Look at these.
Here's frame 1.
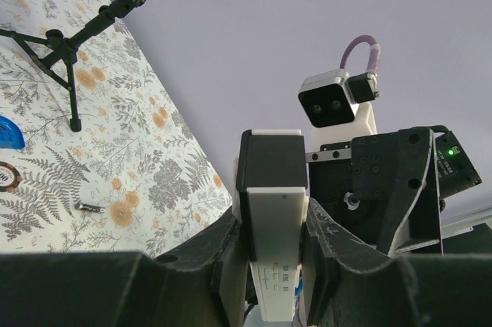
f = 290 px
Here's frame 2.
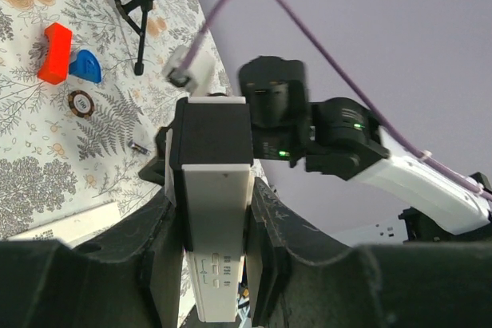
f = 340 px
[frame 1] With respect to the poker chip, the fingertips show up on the right side of the frame.
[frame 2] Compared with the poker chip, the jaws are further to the right in the image.
